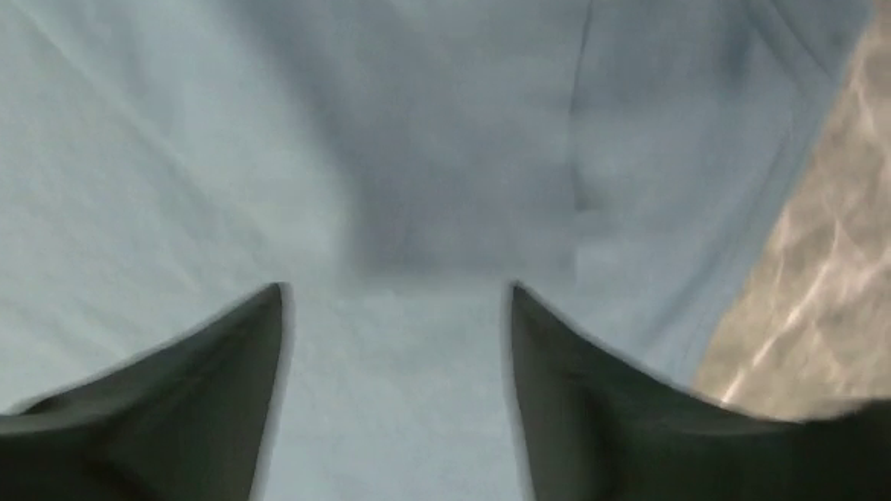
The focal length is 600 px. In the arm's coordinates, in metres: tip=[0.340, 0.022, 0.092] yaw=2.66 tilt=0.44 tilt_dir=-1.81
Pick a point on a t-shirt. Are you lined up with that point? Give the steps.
T-shirt: pixel (209, 81)
Spot straight below the gripper: (428, 177)
Offset right in the image ≈ -0.078 m
Offset up in the image ≈ 0.035 m
Image right, in the arm's axes = (cos(yaw), sin(yaw)) = (cos(2.66), sin(2.66)) = (-0.886, 0.463)
Image up, in the arm's axes = (-sin(yaw), cos(yaw)) = (-0.463, -0.886)
Move = offset right · image right + offset up · image up = -0.078 · (-0.886, 0.463) + 0.035 · (-0.463, -0.886) = (0.053, -0.067) m
New position = tip + move = (0.340, 0.022) + (0.053, -0.067) = (0.393, -0.045) m
Distance to move = √(0.053² + (-0.067)²) = 0.085 m
Lined up (within 0.02 m)? 0.085 ≥ 0.02, so no
